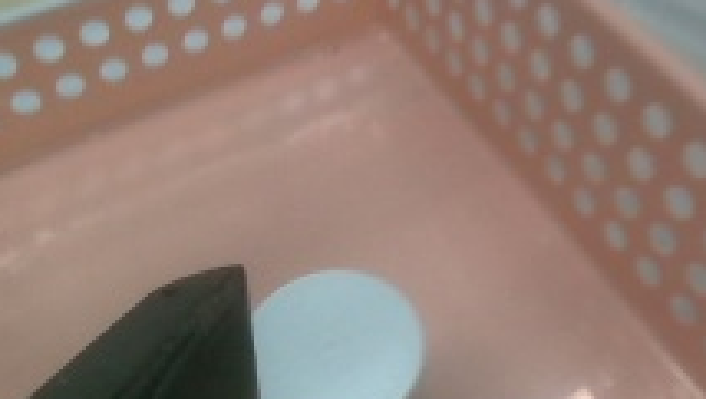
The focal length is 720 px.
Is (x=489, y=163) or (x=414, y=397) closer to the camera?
(x=414, y=397)

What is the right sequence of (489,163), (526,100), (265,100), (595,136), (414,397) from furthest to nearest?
(265,100), (489,163), (526,100), (595,136), (414,397)

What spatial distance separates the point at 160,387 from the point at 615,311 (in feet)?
0.554

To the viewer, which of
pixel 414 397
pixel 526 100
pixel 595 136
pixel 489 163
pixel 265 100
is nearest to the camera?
pixel 414 397

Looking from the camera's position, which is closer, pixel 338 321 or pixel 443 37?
pixel 338 321

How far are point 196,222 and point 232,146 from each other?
0.034m

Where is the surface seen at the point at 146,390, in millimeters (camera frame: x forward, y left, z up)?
(74, 20, -19)

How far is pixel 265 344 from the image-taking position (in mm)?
157

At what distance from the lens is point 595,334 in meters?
0.207

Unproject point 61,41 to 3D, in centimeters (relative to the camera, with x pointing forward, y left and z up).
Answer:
(25.7, 9.4, 5.1)

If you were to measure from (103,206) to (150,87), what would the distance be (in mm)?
49

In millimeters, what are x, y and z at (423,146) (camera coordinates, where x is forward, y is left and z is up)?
(261, -26, 19)

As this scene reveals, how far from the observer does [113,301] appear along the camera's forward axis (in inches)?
9.28

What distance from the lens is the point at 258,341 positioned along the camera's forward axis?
157 millimetres

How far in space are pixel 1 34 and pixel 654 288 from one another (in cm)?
21.6

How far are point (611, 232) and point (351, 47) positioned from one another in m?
0.138

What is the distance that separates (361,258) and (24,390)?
10.5cm

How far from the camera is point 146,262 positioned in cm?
24.4

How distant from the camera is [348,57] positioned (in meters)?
0.293

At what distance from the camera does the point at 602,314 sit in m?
0.211

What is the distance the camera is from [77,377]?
0.074 metres

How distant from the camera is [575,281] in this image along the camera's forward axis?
0.219m
